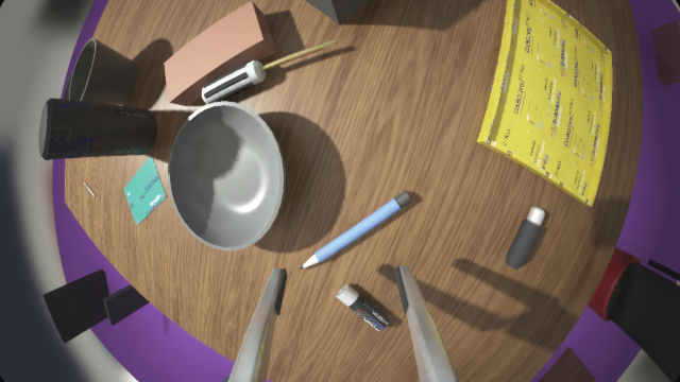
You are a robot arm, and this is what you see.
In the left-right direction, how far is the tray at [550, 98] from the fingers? 18.2 centimeters to the right
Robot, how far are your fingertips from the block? About 19.3 centimeters
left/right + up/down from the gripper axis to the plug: 14.5 centimeters to the right / 0.6 centimeters up
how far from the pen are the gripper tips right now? About 4.4 centimeters
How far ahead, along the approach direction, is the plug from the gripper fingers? About 1.2 centimeters
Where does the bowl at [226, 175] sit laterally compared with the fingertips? 9.9 centimeters to the left
